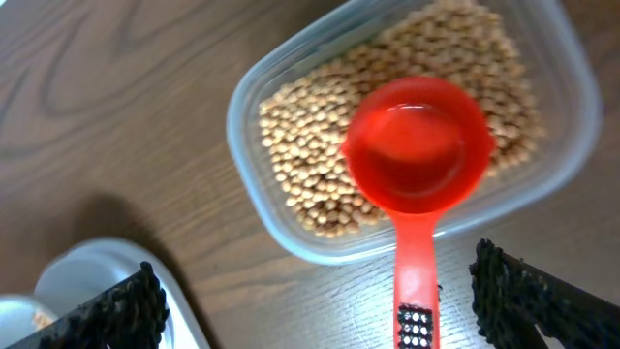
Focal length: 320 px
which farther the point at <233, 242> vs the point at <400, 110>: the point at <233, 242>
the point at <66, 167> depth estimate: 30.1 cm
the point at <449, 17> range from camera: 15.5 cm
the point at <437, 34> depth: 15.8 cm
est. distance the point at <437, 34> to the point at <233, 242>: 20.7 cm
depth at the point at <191, 206>: 26.8 cm
